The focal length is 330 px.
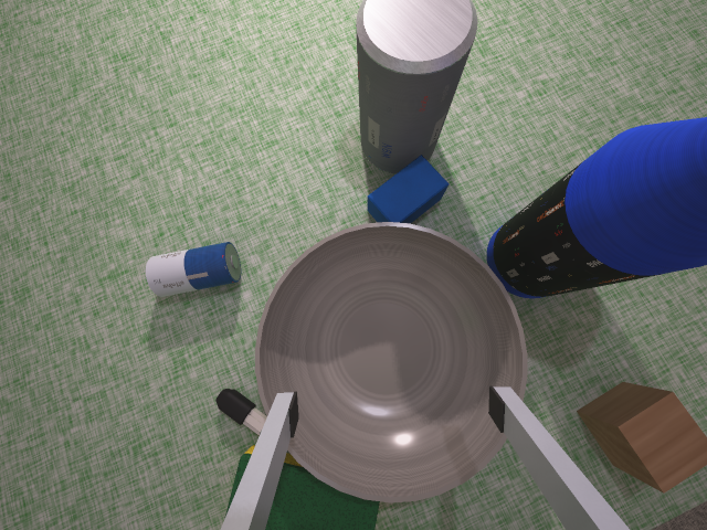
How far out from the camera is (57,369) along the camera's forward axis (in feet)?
0.89

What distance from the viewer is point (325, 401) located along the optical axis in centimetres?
24.6

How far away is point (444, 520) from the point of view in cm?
23.9

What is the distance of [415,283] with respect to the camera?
0.26 metres

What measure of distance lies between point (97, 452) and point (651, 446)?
386 millimetres

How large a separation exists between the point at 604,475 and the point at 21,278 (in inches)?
19.32

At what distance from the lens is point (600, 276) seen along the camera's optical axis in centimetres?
17.1

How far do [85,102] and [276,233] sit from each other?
23.4cm

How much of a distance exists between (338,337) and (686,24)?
0.43 m

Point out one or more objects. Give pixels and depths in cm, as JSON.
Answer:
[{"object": "battery", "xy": [193, 269], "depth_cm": 25.0}, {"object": "plug", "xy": [241, 410], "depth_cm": 24.5}, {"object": "bottle", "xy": [612, 216], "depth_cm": 13.9}, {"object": "bowl", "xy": [391, 360], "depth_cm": 25.8}, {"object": "block", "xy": [408, 193], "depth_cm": 25.3}, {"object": "sponge", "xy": [310, 501], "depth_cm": 22.3}]

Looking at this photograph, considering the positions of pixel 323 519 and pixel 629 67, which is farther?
pixel 629 67

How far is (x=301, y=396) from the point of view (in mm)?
239

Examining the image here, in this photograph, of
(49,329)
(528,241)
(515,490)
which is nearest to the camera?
(528,241)

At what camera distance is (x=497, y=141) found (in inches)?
11.57

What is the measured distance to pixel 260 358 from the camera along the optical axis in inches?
8.53

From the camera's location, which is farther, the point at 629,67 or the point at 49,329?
the point at 629,67

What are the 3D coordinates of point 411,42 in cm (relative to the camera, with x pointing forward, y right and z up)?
(17.5, 3.0, 11.7)

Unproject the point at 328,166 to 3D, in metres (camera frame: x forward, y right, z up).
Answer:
(0.296, -0.022, 0.088)
